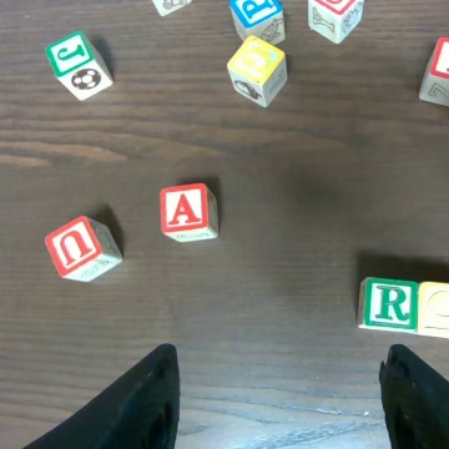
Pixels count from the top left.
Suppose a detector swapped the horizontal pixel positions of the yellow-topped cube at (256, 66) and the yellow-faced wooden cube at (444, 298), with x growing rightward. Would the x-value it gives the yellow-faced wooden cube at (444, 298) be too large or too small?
too small
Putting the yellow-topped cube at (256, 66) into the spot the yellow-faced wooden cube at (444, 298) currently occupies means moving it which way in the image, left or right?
right
